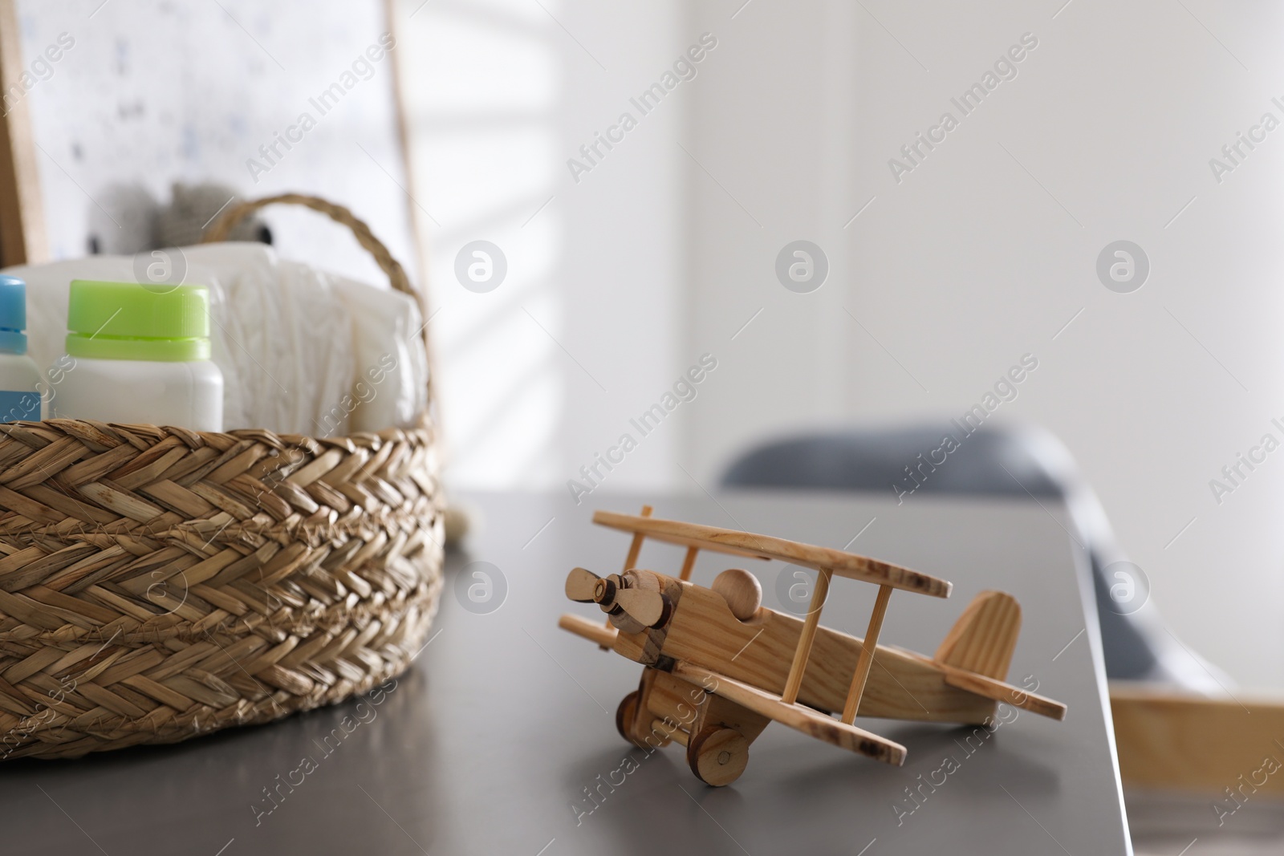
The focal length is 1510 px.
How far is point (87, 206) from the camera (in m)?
0.991
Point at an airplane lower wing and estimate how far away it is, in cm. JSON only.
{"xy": [794, 715], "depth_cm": 53.1}
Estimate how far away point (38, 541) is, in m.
0.570
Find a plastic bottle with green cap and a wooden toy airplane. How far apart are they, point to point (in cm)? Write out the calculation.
Plastic bottle with green cap: at (139, 357), depth ≈ 59.4 cm
Wooden toy airplane: at (782, 652), depth ≈ 57.6 cm
Gap across the image ≈ 27.6 cm
Depth gap = 59.4 − 57.6 = 1.8 cm
Total distance = √(gap across the image² + depth gap²) = √(27.6² + 1.8²) = 27.7 cm
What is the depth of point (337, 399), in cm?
69.7
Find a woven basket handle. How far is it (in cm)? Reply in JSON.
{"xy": [357, 233], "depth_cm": 74.0}
